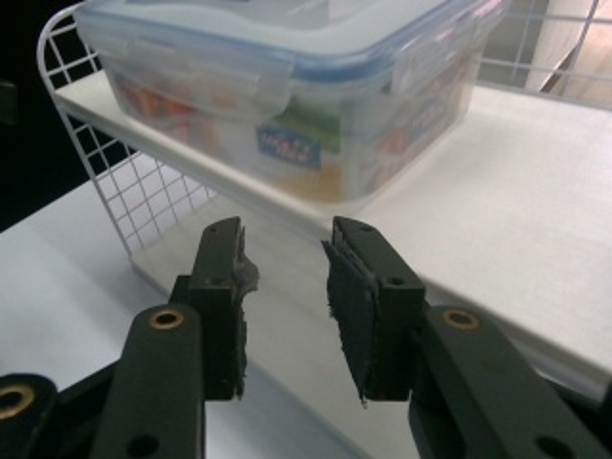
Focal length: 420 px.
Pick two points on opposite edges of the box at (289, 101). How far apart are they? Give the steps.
Real span: about 19.1 cm
Opposite edges: (119, 101), (467, 101)
Span in the image = 467 - 119 = 348 px
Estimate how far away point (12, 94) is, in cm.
24.7
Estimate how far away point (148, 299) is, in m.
0.421
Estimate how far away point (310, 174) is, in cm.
16.4
